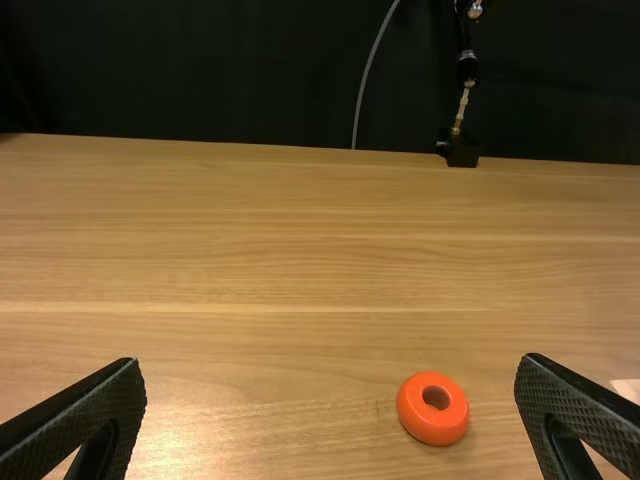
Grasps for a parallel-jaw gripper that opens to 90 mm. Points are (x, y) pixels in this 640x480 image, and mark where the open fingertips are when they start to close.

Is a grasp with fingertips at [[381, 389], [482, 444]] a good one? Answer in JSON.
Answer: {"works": true}

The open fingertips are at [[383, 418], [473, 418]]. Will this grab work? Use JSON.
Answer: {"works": true}

